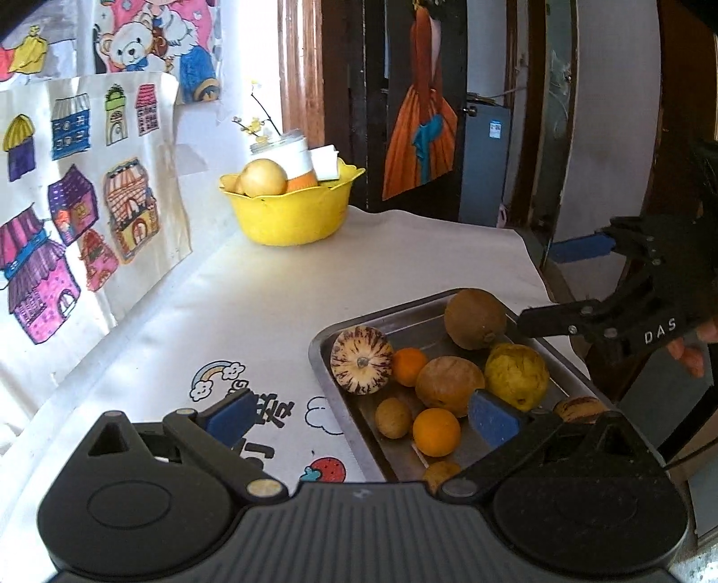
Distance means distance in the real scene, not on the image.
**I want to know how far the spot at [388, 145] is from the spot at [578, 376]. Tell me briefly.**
That's roughly 76.7 centimetres.

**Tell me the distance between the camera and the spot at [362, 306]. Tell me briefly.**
That's 35.9 centimetres.

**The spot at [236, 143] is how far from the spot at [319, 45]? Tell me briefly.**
Somewhere around 21.7 centimetres.

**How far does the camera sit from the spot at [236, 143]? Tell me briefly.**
Roughly 47.0 centimetres.

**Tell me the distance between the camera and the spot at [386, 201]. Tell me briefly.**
Maybe 90.2 centimetres.

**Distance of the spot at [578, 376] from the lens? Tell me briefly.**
Around 24.0 centimetres.

